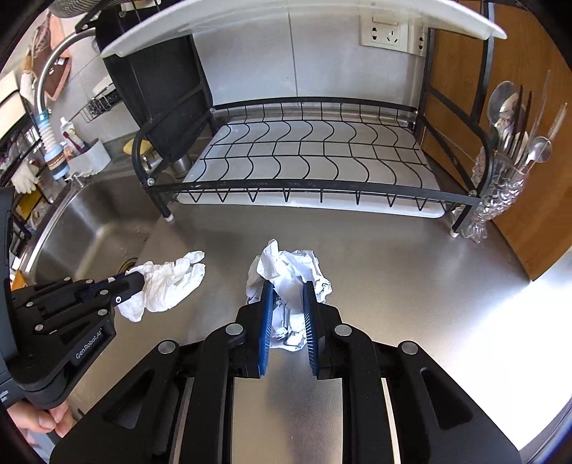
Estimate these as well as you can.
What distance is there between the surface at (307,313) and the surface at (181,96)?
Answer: It comes to 35.6 cm.
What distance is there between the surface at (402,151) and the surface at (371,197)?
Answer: It comes to 12.2 cm.
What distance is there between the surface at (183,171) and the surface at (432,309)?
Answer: It comes to 44.2 cm.
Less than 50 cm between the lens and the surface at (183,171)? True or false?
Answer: true
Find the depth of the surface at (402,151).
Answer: Roughly 27.7 cm.
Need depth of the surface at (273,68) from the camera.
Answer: Approximately 31.2 cm.
